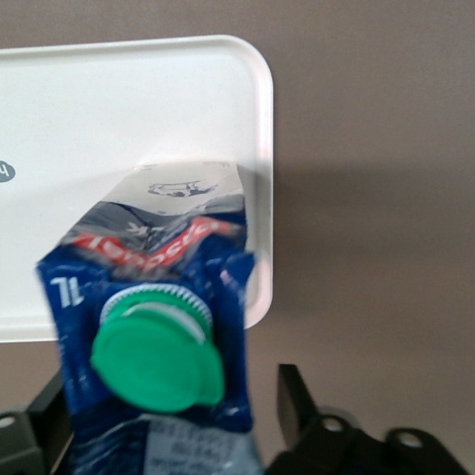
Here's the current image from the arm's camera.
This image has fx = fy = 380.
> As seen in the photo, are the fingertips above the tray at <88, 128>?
No.
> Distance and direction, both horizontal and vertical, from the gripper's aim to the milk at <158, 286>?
Left 0.3 cm, up 5.4 cm.
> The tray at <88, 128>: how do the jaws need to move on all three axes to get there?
Left 7.5 cm, up 12.6 cm, forward 12.6 cm.
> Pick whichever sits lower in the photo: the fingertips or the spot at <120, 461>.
The spot at <120, 461>.
